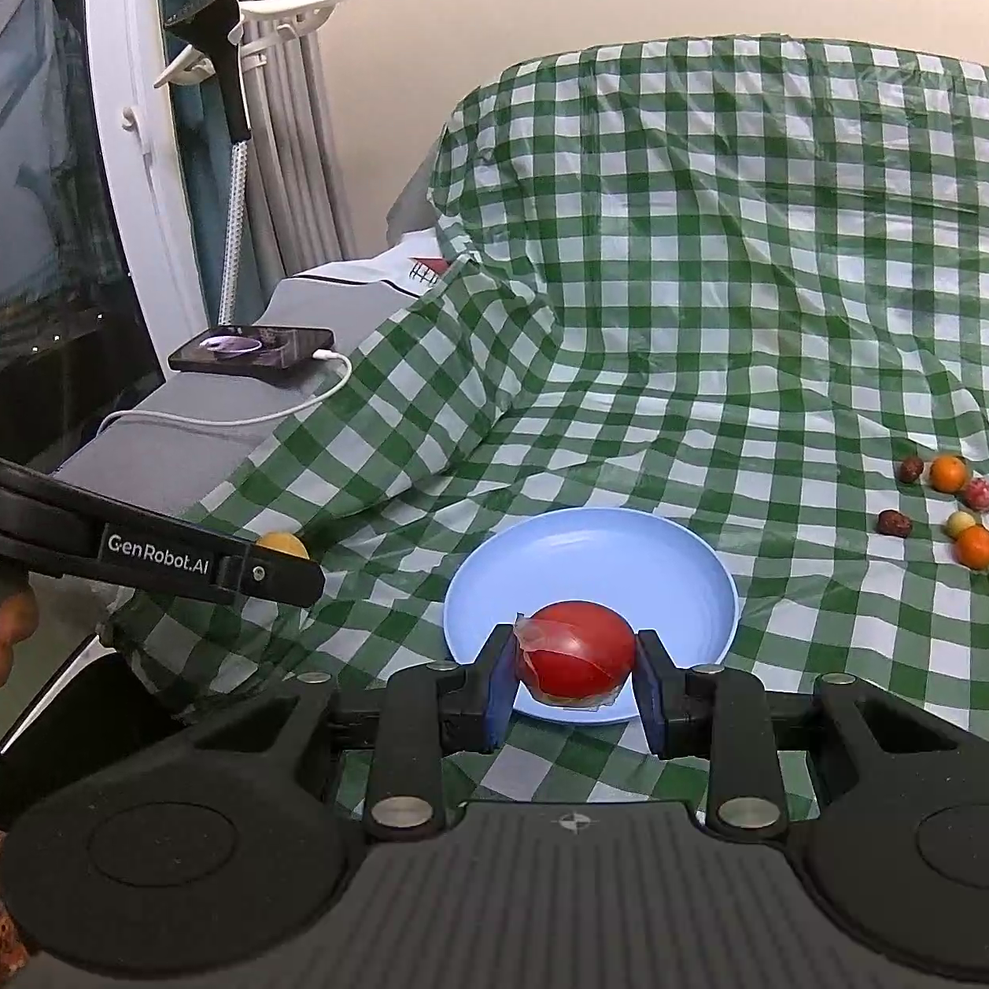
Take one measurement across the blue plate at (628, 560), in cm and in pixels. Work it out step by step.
Real span ≈ 20.0 cm
Edges: (450, 584), (736, 588)
Span in pixels = √((736 - 450)² + (588 - 584)²) = 286 px
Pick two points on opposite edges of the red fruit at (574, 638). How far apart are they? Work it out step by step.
Real span ≈ 2.4 cm
Edges: (572, 601), (580, 701)
Span in pixels = √((580 - 572)² + (701 - 601)²) = 100 px
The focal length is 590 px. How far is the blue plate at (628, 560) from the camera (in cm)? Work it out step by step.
Distance = focal length × real span / span in pixels = 590 × 20.0 / 286 = 41.3 cm
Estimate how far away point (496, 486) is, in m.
0.547
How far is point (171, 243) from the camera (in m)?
0.863
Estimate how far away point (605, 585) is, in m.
0.430
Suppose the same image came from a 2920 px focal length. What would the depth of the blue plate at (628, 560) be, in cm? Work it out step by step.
Distance = focal length × real span / span in pixels = 2920 × 20.0 / 286 = 204.2 cm
